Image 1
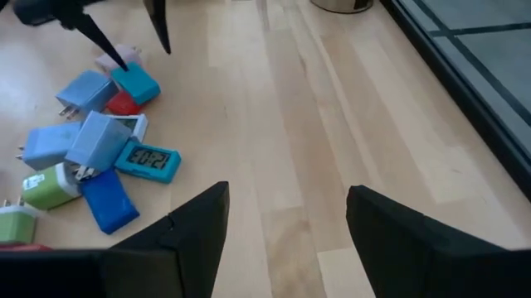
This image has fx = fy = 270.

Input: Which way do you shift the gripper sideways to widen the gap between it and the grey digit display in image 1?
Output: right
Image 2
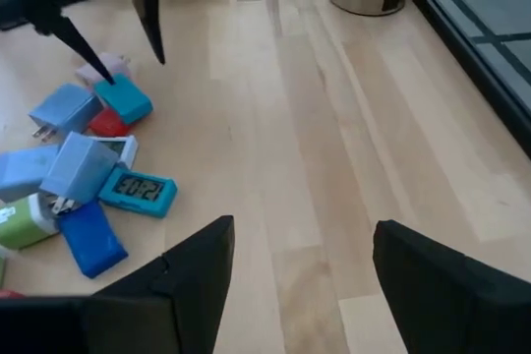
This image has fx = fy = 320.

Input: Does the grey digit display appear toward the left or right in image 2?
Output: left
